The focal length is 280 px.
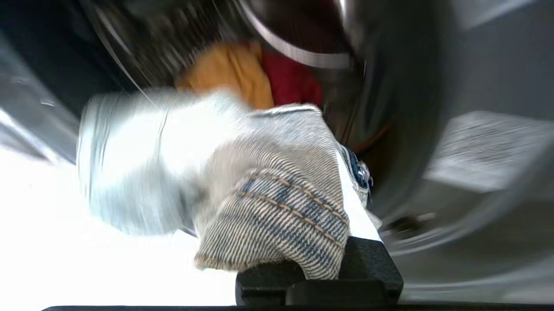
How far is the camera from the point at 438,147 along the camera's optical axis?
16.9 cm

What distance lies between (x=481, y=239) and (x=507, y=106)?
104 mm

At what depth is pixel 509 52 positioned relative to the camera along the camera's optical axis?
0.374ft

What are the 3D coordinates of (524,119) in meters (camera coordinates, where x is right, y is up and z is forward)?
(0.119, 0.018, 0.131)

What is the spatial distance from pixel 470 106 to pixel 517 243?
0.09 metres

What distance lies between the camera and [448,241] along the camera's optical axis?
0.715 feet

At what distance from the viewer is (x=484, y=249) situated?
18.6 centimetres

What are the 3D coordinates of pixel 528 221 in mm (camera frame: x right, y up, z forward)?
(144, -37, 156)

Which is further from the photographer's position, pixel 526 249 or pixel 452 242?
pixel 452 242

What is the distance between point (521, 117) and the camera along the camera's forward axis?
0.428 ft

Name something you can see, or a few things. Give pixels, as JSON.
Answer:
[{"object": "cloth", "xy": [277, 203]}]

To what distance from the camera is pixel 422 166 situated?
18.6 cm

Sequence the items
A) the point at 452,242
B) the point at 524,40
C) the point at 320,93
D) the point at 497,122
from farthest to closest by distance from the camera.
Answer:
the point at 320,93 → the point at 452,242 → the point at 497,122 → the point at 524,40

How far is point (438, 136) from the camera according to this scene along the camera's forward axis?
164 mm

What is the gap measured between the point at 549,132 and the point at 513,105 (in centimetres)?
2.1

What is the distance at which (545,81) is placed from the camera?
11.6 centimetres

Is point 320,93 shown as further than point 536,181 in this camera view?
Yes

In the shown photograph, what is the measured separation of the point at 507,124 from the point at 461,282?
137 millimetres
